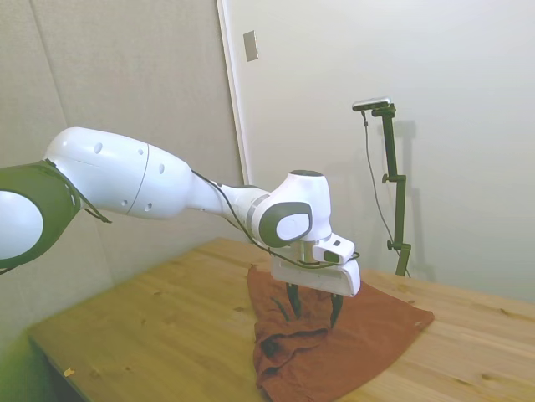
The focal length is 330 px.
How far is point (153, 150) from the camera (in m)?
0.462
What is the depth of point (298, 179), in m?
0.617
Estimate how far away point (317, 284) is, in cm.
69.7
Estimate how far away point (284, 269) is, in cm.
73.3
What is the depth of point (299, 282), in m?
0.721
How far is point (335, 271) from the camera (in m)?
0.667
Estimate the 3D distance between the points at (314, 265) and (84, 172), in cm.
45.1
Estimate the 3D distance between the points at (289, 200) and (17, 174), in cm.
39.3
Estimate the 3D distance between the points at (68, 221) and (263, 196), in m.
0.326
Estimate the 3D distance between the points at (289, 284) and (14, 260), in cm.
52.5
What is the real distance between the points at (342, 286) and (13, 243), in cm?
53.9
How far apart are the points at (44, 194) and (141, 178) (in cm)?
11.6
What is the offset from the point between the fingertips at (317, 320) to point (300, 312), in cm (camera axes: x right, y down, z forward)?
-3.6, -1.1, 1.7
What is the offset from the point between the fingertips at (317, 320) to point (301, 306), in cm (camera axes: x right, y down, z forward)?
-3.4, -2.4, 1.9
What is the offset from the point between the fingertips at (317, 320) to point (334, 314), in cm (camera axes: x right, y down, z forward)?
3.1, -2.9, -4.5
